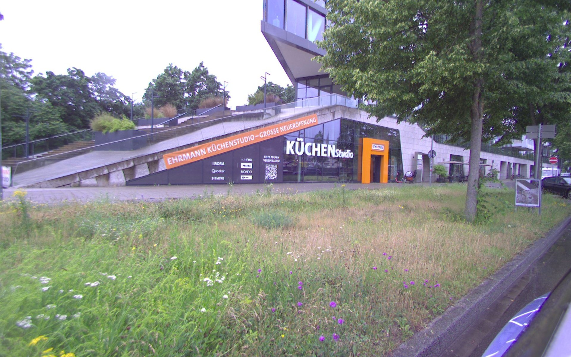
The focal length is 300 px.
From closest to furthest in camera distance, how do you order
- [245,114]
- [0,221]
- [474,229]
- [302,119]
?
[0,221]
[474,229]
[302,119]
[245,114]

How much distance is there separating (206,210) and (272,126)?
46.1 ft

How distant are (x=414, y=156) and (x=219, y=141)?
24.5 meters

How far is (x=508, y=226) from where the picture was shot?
6.60 metres

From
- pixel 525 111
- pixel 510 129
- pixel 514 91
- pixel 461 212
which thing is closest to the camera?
pixel 461 212

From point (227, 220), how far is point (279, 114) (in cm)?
1595

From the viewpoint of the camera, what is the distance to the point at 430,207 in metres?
9.88

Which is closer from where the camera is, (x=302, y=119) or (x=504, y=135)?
(x=504, y=135)

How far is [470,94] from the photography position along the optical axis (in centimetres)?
729

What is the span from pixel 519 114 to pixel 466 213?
10.9m

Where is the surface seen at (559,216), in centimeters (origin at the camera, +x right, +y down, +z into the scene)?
(866, 125, 921)

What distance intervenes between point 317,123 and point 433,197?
12043 millimetres

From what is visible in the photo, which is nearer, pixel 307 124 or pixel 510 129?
pixel 510 129

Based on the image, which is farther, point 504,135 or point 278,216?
point 504,135

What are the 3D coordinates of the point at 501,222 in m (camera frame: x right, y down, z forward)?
(5.39, 1.10, 7.23)

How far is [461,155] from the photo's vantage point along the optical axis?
145ft

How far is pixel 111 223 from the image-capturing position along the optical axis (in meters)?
4.68

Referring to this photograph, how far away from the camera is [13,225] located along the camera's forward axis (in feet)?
16.2

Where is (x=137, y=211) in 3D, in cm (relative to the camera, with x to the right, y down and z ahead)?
(-295, 71, 604)

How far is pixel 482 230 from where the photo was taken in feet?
21.0

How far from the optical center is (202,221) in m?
6.10

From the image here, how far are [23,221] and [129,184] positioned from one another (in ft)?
36.8

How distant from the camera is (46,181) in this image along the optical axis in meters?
13.1
